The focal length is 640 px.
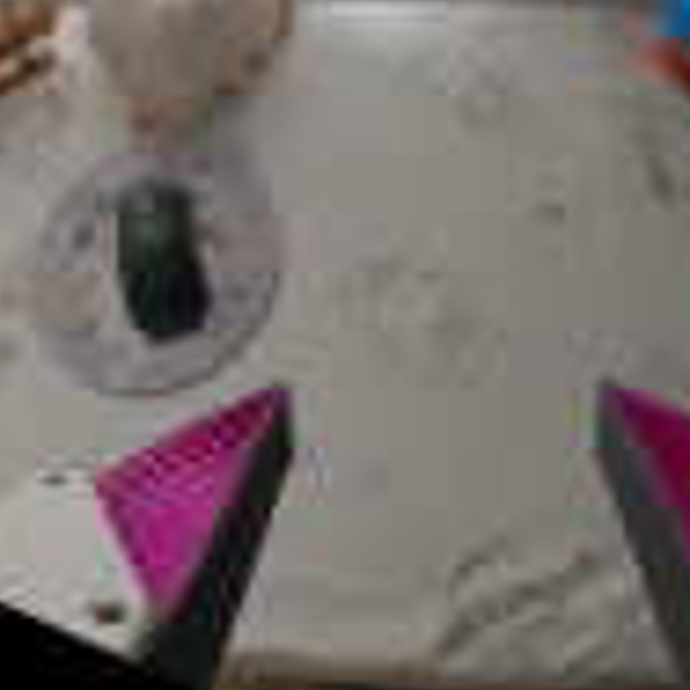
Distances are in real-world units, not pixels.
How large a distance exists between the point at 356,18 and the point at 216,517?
0.575 meters

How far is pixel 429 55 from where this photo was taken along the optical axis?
0.544 metres

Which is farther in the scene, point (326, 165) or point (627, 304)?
point (326, 165)

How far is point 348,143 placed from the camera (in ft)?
1.712

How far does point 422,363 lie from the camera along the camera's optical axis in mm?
455

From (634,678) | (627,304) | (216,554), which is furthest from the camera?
(627,304)

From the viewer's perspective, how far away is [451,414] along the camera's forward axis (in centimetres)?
44.1

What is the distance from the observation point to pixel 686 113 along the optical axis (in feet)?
1.608

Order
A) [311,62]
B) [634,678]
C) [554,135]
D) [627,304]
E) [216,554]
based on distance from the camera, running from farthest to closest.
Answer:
[311,62], [554,135], [627,304], [634,678], [216,554]

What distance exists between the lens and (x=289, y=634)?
403 millimetres

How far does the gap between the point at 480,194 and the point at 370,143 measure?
0.104m

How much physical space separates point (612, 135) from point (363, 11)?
0.909ft

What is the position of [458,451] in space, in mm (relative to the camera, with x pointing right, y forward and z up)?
(74, 432, -75)

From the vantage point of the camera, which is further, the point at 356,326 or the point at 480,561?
the point at 356,326

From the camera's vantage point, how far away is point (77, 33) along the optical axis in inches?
23.65

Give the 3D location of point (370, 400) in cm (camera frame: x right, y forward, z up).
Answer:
(1.7, 45.0, -3.9)

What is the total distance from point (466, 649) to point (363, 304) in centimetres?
26.0

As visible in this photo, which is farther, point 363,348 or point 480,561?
point 363,348

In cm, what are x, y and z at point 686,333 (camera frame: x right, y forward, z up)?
(25.0, 43.3, -0.4)

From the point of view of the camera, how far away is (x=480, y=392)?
443mm

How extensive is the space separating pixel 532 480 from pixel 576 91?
1.119ft

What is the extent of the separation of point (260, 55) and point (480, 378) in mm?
352

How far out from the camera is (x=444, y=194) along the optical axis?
1.626 feet
